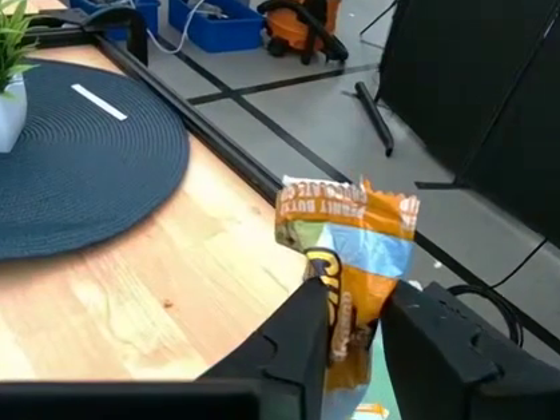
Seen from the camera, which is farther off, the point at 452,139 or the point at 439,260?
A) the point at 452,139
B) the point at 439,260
A
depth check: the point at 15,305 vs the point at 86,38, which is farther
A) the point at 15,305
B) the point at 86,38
B
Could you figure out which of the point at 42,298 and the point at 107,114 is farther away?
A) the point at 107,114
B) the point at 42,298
A
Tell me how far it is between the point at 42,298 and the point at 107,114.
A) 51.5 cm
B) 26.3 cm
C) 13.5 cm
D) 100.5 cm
B
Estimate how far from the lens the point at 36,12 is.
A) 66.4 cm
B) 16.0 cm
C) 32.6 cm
A
